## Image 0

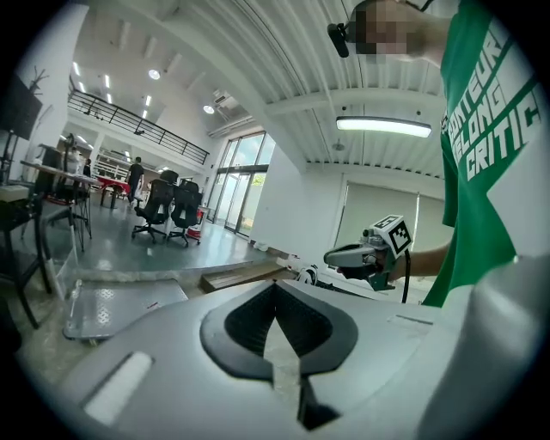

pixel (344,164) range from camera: 2.78 meters
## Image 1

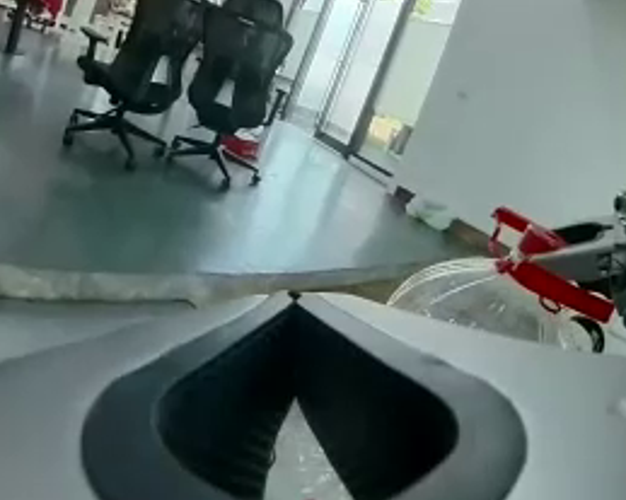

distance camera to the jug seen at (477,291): 0.40 meters
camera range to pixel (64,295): 1.07 meters
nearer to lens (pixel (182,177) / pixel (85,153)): pixel (85,153)
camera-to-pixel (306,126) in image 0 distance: 1.96 meters
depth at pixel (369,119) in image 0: 1.07 meters
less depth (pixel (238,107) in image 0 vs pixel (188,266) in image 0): pixel (188,266) in image 0
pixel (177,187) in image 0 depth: 1.82 meters
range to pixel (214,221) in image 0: 5.59 meters
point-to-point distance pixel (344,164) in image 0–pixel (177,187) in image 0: 3.48 meters
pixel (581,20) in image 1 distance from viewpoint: 2.15 meters
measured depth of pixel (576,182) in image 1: 2.44 meters
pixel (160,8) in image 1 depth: 1.39 meters
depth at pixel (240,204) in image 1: 2.03 meters
